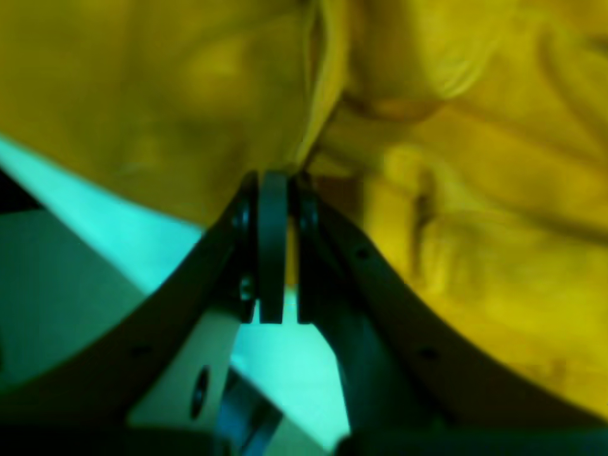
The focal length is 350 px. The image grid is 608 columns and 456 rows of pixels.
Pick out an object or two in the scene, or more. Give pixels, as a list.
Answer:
- t-shirt (510, 222)

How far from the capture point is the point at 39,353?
162.7 cm

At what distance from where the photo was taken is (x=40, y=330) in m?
1.595

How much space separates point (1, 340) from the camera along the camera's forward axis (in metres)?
1.716

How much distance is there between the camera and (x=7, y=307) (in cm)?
165.0

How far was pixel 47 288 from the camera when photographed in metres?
1.524

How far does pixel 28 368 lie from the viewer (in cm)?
167.7

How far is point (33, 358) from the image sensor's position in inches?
64.99
